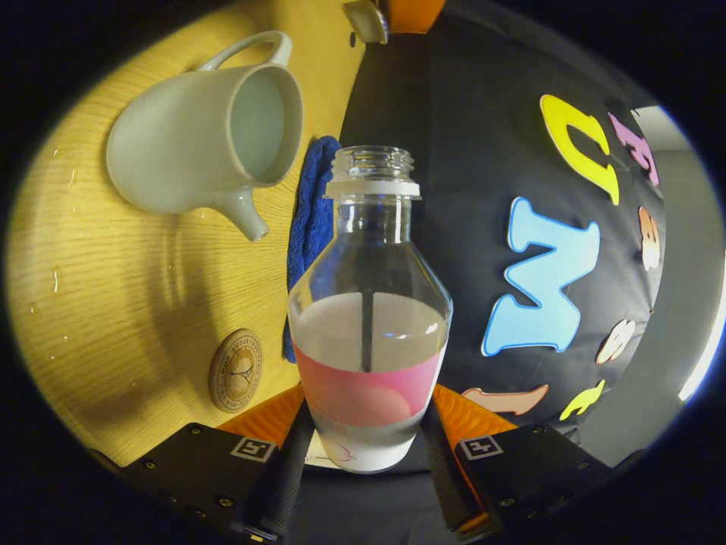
Operator: Where along the depth axis is the spot at pixel (268, 222), counting from the camera? Round it. Answer in a sentence.
Robot: The distance between the lens and the spot at pixel (268, 222) is 0.26m.
Operator: Where along the depth axis is the spot at pixel (542, 406), counting from the camera? Round it. Answer in a sentence.
Robot: The distance between the lens and the spot at pixel (542, 406) is 0.47m.
Operator: Where along the depth axis is the spot at pixel (328, 343), counting from the camera? Round it. Answer in a sentence.
Robot: The distance between the lens and the spot at pixel (328, 343) is 0.07m.
Operator: Where along the depth axis is the spot at pixel (262, 263), counting from the camera? Round it. Answer in a sentence.
Robot: The distance between the lens and the spot at pixel (262, 263) is 0.27m.
Operator: Where along the depth axis is the spot at pixel (536, 415), counting from the camera? Round it. Answer in a sentence.
Robot: The distance between the lens and the spot at pixel (536, 415) is 0.48m.
Operator: Where along the depth axis is the spot at pixel (254, 326), counting from the camera? Round it. Answer in a sentence.
Robot: The distance between the lens and the spot at pixel (254, 326) is 0.26m.
Operator: Tell me the distance from the viewpoint to the spot at pixel (445, 185). Round it. Answer in a sentence.
Robot: The distance between the lens and the spot at pixel (445, 185) is 0.37m.
